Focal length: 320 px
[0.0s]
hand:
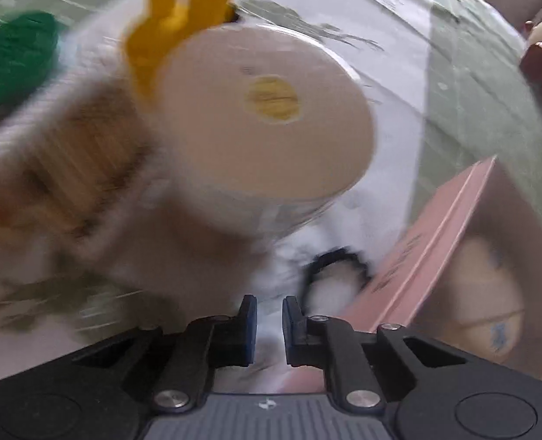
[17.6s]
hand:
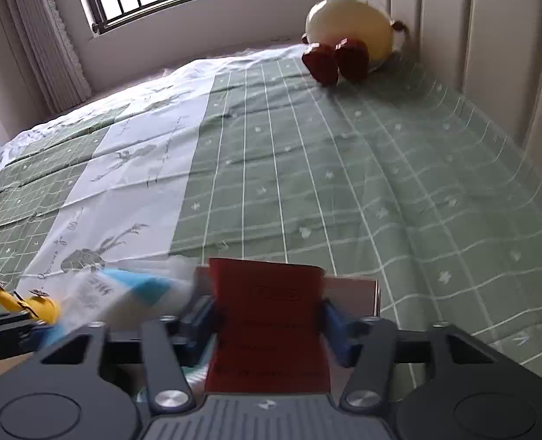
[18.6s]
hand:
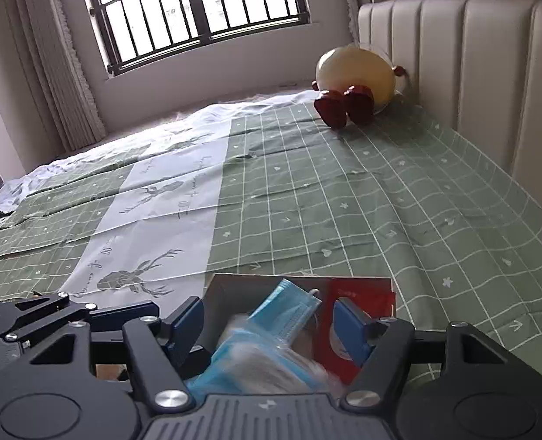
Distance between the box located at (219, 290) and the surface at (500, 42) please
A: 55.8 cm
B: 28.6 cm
A
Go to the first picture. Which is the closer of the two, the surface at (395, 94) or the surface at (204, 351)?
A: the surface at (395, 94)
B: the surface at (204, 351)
B
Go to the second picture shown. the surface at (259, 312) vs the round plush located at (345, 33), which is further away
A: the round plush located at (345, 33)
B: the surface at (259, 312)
A
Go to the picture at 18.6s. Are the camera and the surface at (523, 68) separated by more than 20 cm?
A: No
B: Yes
B
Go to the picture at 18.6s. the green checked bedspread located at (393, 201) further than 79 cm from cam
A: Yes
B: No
B
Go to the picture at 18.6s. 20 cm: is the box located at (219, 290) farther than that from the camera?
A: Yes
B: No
A
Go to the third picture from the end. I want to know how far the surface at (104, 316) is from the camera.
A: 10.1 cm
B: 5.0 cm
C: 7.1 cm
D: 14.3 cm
D
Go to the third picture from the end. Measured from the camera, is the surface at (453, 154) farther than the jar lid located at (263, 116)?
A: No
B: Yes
B
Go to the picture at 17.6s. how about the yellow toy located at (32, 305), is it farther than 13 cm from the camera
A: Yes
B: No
A
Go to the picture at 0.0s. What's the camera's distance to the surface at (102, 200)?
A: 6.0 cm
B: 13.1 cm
B
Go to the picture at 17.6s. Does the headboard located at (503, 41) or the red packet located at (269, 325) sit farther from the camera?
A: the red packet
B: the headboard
B
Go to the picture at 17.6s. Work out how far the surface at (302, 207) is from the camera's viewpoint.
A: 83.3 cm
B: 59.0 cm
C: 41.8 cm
C
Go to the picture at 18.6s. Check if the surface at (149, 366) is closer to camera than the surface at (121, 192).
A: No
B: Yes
B
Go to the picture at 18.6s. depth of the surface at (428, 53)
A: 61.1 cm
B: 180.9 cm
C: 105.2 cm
A
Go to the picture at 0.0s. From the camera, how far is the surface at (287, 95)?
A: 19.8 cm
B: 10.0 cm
B
